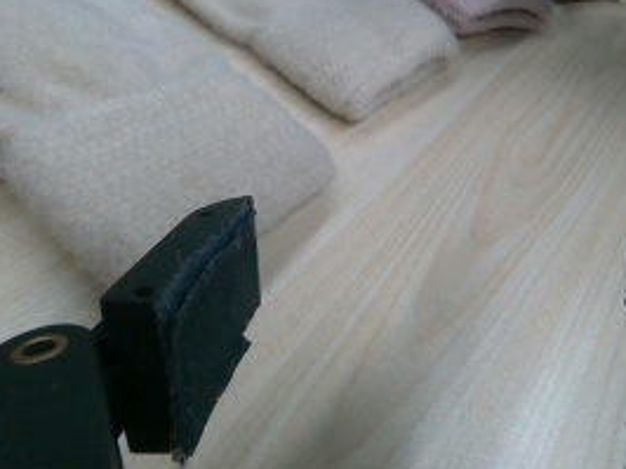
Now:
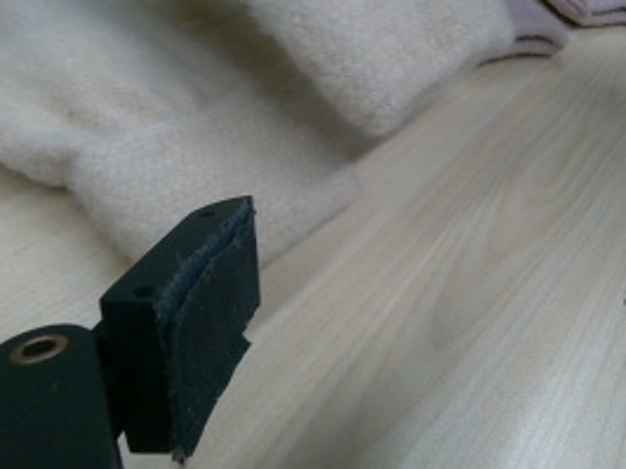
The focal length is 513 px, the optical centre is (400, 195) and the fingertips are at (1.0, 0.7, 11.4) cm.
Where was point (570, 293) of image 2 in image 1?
[559, 280]
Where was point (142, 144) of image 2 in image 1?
[86, 125]
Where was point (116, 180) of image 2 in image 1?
[54, 166]
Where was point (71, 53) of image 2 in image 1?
[0, 20]
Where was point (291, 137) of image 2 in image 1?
[258, 116]
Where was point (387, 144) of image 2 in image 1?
[363, 124]
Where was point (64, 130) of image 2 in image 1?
out of view
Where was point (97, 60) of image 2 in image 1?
[32, 29]
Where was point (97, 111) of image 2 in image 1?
[33, 88]
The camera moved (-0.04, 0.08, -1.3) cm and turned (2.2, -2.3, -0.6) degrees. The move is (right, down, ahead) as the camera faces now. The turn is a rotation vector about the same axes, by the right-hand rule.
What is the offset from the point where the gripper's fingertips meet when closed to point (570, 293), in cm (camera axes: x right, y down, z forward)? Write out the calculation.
Match in image 1: (559, 280)
Lens distortion: small
Corrected for the turn = (559, 280) rotated by (-2.2, 2.3, 0.6) degrees = (582, 303)
Disparity in x = 582 − 570 = 12 px
Pixels from centre = 582 − 400 = 182 px
Depth = (focal length × move right − pixels from centre × move ahead) / disparity = (513 × (-0.04) − 182 × (-1.3)) / 12 = (-20.52 − (-236.6)) / 12 = 216.08 / 12 = 18.0 cm
Right of the camera = (x − centre x) × depth / focal length = (570 − 400) × 18.0 / 513 = 6.0 cm
Down from the camera = (y − centre y) × depth / focal length = (293 − 195) × 18.0 / 513 = 3.4 cm
From the fingertips = (right, down, depth) − fingertips = (6.0, 3.4, 18.0) − (1.0, 0.7, 11.4) = (5.0, 2.7, 6.6) cm
Between the fingers? no
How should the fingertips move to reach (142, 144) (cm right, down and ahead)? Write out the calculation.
Match in image 1: (86, 125)
Lens distortion: small
Corrected for the turn = (86, 125) rotated by (-2.2, 2.3, 0.6) degrees = (116, 143)
Disparity in x = 116 − 142 = -26 px
Pixels from centre = 116 − 400 = -284 px
Depth = (focal length × move right − pixels from centre × move ahead) / disparity = (513 × (-0.04) − (-284) × (-1.3)) / (-26) = (-20.52 − 369.2) / (-26) = -389.72 / (-26) = 15.0 cm
Right of the camera = (x − centre x) × depth / focal length = (142 − 400) × 15.0 / 513 = -7.5 cm
Down from the camera = (y − centre y) × depth / focal length = (144 − 195) × 15.0 / 513 = -1.5 cm
From the fingertips = (right, down, depth) − fingertips = (-7.5, -1.5, 15.0) − (1.0, 0.7, 11.4) = (-8.5, -2.2, 3.6) cm
Between the fingers? no
